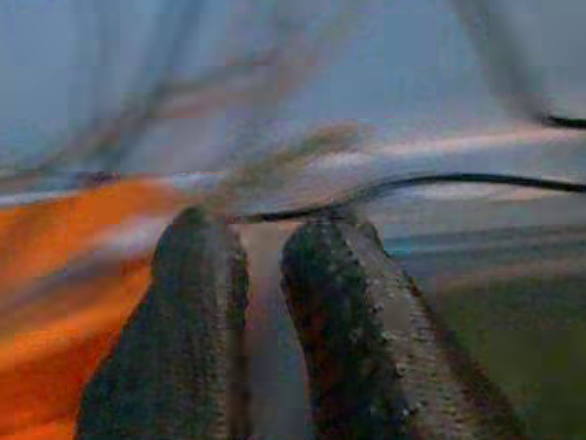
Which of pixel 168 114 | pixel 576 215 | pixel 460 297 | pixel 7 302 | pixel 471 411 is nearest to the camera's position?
pixel 471 411

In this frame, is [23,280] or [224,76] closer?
[23,280]

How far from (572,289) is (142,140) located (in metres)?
0.264

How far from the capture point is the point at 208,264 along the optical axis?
8.3 cm

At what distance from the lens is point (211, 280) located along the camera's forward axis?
0.259 feet

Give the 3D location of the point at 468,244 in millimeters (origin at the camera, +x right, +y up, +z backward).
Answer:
(91, -13, -359)

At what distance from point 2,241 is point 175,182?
13.1 cm

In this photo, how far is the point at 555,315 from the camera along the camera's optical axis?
0.334m

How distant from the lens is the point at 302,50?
0.395m

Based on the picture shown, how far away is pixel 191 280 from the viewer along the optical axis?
0.078 meters

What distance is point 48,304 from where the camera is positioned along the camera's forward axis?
0.269m

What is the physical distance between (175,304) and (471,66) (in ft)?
1.135

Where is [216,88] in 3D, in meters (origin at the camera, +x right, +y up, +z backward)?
(-0.049, 0.082, -0.409)

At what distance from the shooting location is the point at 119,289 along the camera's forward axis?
0.889ft

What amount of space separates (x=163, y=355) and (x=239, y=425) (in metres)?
0.010

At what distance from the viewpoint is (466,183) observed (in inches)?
16.05

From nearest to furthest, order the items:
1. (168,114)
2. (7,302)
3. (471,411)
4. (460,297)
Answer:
(471,411), (7,302), (460,297), (168,114)

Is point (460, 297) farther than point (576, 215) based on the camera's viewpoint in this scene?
No

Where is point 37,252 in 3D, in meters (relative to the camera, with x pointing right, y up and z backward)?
(-0.135, -0.018, -0.338)

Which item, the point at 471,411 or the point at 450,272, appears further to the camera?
the point at 450,272

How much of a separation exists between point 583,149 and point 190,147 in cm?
23.4

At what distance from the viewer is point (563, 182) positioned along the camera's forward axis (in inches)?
15.52
